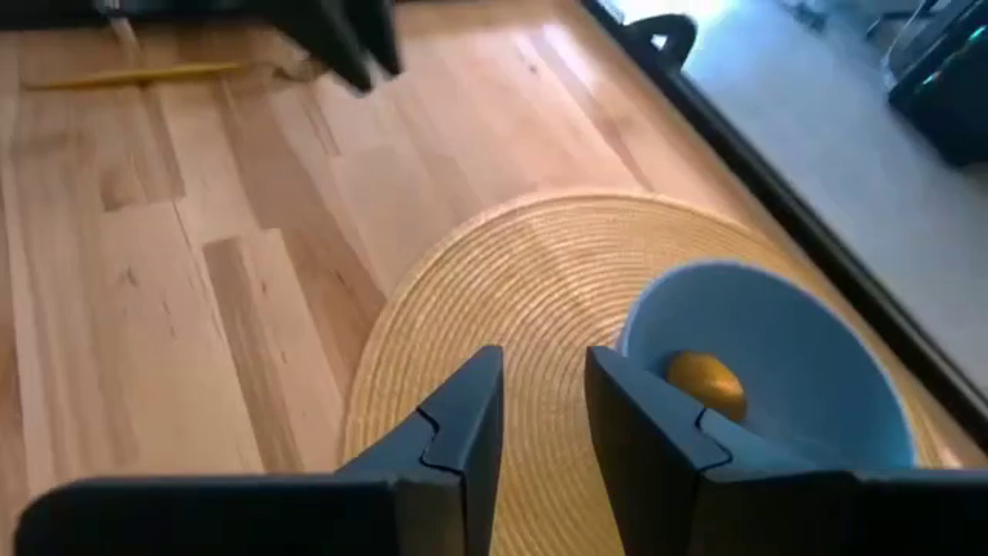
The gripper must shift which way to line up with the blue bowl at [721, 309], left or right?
The blue bowl at [721, 309] is positioned to the gripper's right.
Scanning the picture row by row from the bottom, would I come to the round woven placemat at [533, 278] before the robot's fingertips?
No.
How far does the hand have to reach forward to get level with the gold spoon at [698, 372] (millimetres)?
Projected onto the approach axis, the distance from the fingertips to the gold spoon at [698, 372] comes to 159 mm.
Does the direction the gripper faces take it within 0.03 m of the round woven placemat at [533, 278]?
no
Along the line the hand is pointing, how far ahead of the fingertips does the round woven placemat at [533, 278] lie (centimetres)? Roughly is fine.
The approach-axis offset between the TCP and the round woven placemat at [533, 278] is 21 cm.
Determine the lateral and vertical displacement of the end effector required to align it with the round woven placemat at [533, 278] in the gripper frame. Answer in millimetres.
The sideways and vertical offset from the gripper's axis to the round woven placemat at [533, 278] is 9 mm right and 59 mm down.
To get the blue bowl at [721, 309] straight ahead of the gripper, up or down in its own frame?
For pointing at the blue bowl at [721, 309], the required vertical shift in the tool frame is down.
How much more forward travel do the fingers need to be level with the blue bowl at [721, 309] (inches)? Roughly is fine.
Moving straight along its axis, the tool tip reaches the level of the blue bowl at [721, 309] after 7 in.
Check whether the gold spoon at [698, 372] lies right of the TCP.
yes
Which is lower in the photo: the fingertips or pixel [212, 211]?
The fingertips are lower in the photo.
